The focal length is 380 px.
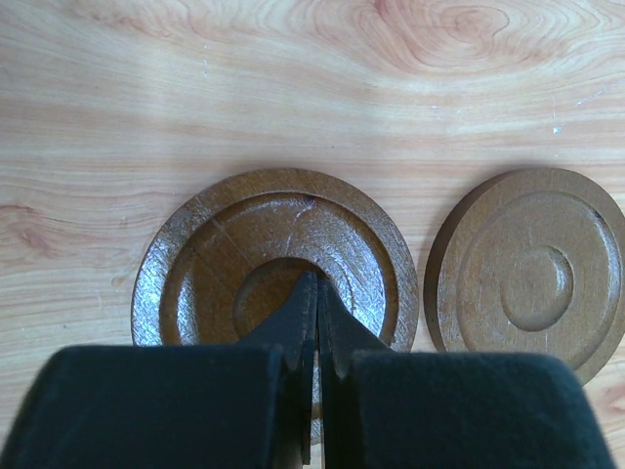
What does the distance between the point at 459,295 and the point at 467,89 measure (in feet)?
0.29

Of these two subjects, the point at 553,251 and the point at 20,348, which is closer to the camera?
the point at 20,348

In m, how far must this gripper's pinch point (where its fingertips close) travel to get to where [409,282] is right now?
0.04

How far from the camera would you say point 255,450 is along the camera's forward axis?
0.101ft

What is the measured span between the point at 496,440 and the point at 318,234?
119 millimetres

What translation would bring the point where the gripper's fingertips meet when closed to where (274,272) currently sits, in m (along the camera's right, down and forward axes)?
(-0.016, -0.006, -0.005)

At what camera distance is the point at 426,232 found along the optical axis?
0.17m

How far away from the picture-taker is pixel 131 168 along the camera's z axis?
13.6 centimetres

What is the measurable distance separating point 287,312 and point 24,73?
11.9cm

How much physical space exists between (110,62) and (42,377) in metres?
0.13

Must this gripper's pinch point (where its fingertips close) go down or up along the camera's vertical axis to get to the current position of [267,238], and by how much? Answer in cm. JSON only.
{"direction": "up", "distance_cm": 1.8}

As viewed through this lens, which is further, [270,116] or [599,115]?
[599,115]

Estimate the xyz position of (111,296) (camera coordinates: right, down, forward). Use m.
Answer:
(-0.075, 0.021, 0.138)

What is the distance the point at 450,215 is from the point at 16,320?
0.17m

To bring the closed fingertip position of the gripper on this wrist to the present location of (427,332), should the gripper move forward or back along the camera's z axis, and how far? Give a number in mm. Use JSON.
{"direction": "forward", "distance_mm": 21}

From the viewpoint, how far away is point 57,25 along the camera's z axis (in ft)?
0.42

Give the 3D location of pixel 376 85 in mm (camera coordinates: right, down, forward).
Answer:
(24, -62, 156)

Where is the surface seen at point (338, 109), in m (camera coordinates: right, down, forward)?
(0.008, -0.051, 0.153)

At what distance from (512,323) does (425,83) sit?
11.4 cm

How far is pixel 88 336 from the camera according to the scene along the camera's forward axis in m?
0.14

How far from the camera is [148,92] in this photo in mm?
136

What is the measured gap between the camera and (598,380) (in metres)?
0.20

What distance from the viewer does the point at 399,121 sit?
15.9 cm

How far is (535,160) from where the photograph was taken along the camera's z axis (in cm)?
17.7

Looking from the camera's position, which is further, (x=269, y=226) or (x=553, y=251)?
(x=553, y=251)
